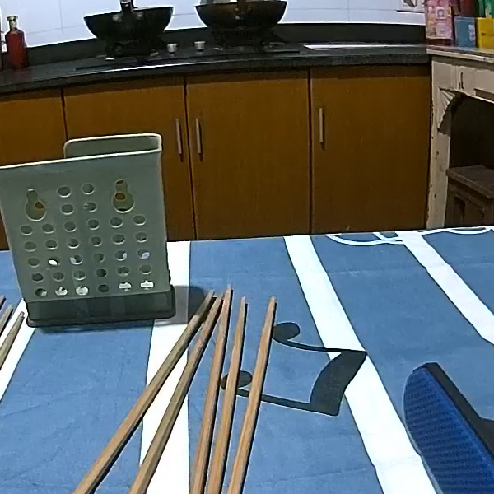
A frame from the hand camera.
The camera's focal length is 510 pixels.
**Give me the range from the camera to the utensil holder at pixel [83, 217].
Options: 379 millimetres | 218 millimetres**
379 millimetres

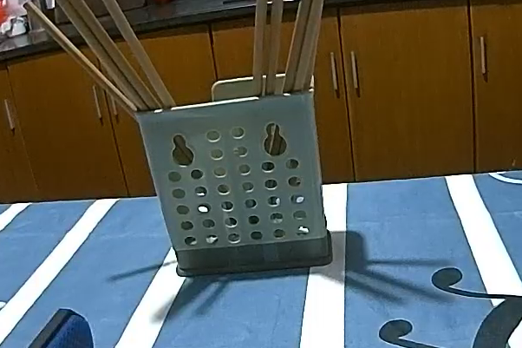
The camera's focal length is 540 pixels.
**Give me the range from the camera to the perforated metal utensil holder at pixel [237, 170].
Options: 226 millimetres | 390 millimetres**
390 millimetres

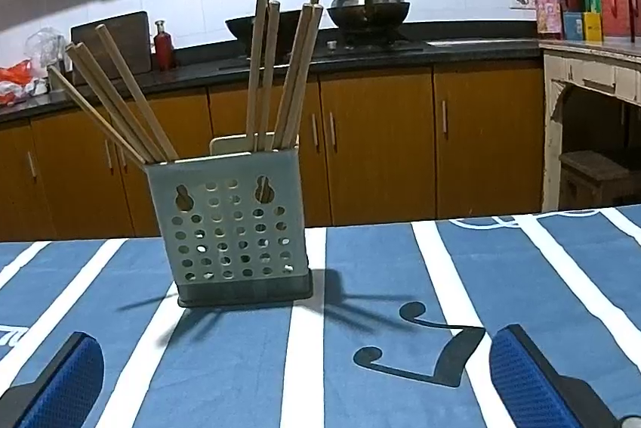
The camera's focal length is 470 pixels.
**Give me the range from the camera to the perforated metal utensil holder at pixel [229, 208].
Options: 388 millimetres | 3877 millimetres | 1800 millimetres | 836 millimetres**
388 millimetres

